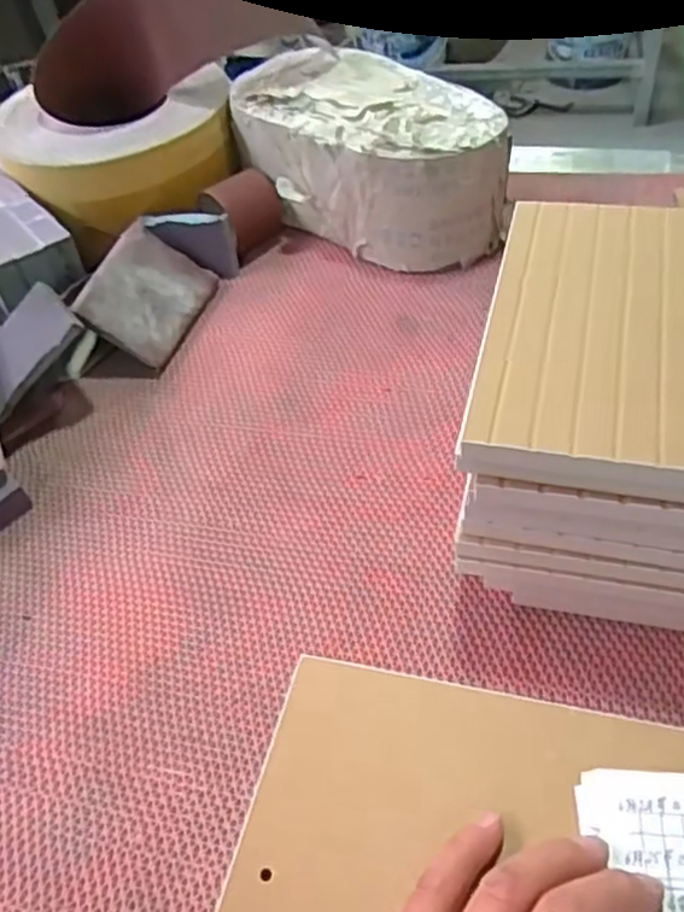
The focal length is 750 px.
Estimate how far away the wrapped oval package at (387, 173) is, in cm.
75.3
